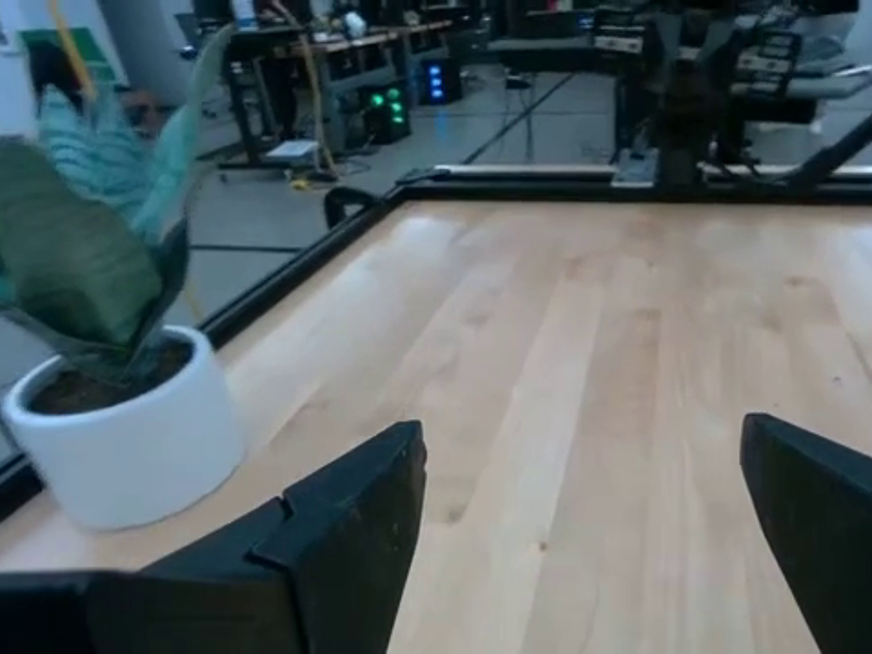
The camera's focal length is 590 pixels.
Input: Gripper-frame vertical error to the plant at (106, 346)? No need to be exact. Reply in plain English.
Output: For the arm to point straight at the plant at (106, 346), its up/down shift in gripper coordinates is 5cm down.
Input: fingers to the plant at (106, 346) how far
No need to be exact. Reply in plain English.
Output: The plant at (106, 346) is located 28cm from the end effector's fingertips.
